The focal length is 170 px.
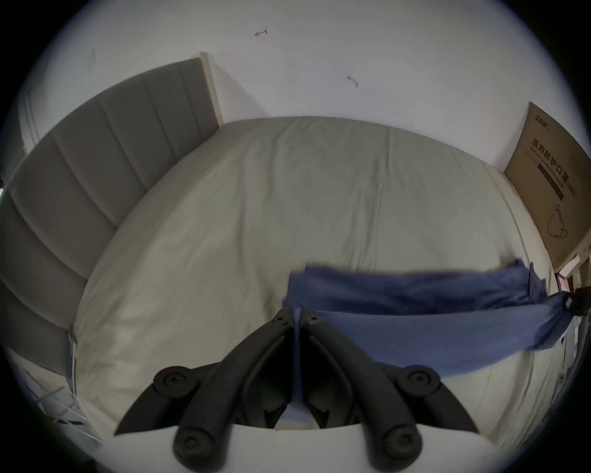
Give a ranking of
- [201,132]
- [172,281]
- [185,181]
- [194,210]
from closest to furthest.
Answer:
1. [172,281]
2. [194,210]
3. [185,181]
4. [201,132]

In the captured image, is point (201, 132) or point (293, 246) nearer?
point (293, 246)

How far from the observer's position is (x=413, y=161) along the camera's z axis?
0.370m

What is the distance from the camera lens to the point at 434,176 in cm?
33.4

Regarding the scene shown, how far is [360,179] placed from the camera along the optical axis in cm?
32.1

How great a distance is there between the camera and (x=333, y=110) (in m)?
0.578

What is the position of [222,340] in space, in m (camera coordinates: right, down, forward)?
(-0.085, 0.118, 0.168)

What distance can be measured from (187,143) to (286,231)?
0.561 metres

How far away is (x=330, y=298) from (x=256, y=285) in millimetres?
90

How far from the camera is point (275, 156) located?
39.2cm

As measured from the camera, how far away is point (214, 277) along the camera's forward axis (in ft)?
0.711

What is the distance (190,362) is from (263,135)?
584 millimetres

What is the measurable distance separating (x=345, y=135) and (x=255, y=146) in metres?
0.267

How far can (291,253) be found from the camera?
0.764ft

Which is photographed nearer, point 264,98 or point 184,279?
point 184,279

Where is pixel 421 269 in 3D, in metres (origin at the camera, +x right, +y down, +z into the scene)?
(0.177, 0.045, 0.202)

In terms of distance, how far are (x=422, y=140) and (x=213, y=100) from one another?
0.872 meters

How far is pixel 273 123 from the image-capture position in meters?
0.556

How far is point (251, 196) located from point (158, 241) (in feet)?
0.650

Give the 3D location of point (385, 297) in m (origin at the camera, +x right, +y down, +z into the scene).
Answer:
(0.108, 0.073, 0.184)

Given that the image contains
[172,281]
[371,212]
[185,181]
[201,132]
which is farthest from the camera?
[201,132]

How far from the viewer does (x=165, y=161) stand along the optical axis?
0.430 meters

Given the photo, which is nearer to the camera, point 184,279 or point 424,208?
point 184,279
